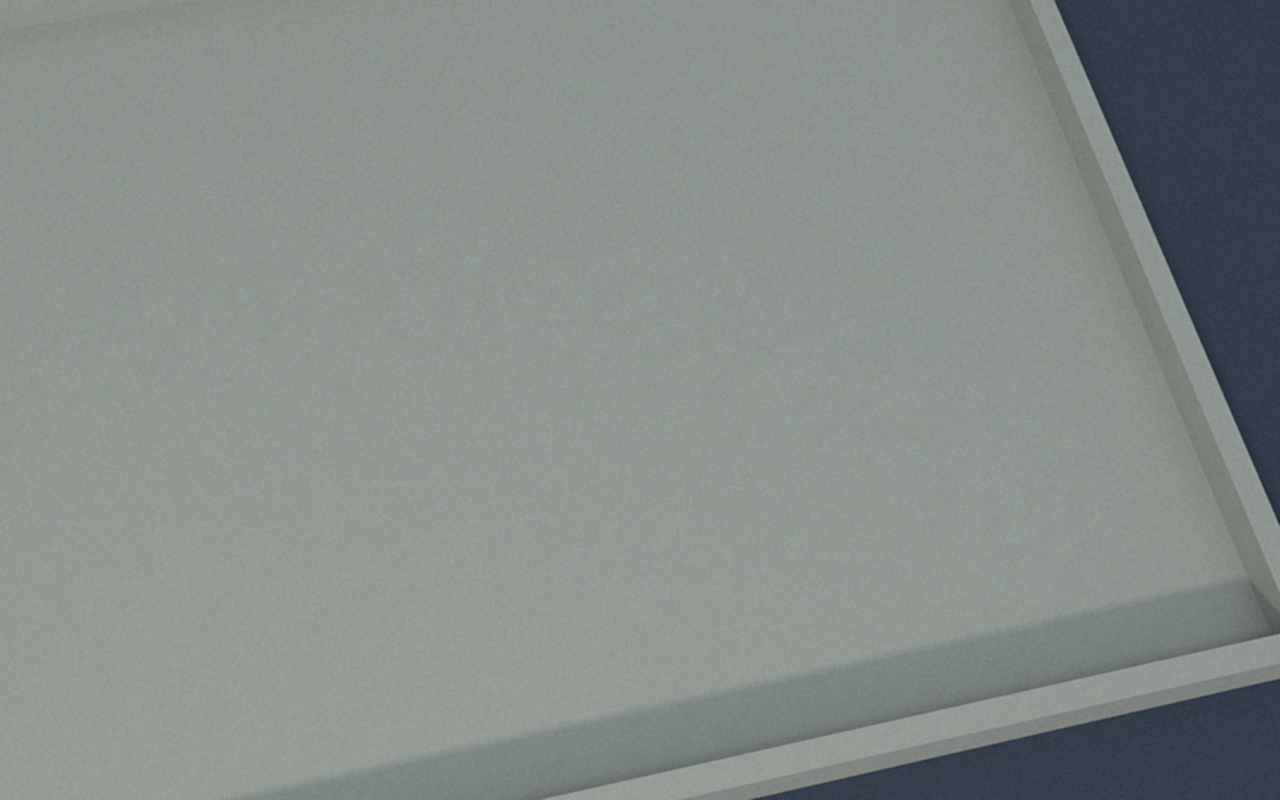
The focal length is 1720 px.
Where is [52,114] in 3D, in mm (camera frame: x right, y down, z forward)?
(-115, -56, 337)

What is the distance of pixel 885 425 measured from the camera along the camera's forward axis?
31.5cm

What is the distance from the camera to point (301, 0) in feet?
1.155

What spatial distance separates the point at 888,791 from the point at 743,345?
85 millimetres

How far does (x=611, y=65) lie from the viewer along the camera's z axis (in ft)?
1.142

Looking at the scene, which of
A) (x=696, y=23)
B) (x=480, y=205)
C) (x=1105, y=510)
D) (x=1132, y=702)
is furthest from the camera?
(x=696, y=23)

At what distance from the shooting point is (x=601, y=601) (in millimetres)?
297

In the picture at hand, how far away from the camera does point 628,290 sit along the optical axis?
325mm

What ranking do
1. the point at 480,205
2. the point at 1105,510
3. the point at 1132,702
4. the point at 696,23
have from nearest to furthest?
the point at 1132,702, the point at 1105,510, the point at 480,205, the point at 696,23

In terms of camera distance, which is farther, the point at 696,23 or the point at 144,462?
the point at 696,23

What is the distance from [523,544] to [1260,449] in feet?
0.452

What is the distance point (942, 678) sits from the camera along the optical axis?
0.294 metres

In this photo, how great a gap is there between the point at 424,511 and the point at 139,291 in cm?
7.0

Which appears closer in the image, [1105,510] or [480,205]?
[1105,510]

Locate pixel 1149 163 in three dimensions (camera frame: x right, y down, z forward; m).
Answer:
(0.103, -0.048, 0.347)

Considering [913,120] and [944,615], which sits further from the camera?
[913,120]

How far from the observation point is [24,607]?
0.292m

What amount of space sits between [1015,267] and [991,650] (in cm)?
7.8

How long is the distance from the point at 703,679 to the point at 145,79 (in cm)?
16.3

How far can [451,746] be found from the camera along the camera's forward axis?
0.284 meters

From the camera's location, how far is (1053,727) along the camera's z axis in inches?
11.48

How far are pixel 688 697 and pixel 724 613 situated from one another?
0.016m

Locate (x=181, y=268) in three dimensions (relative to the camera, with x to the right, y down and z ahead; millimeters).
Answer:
(-86, -25, 323)
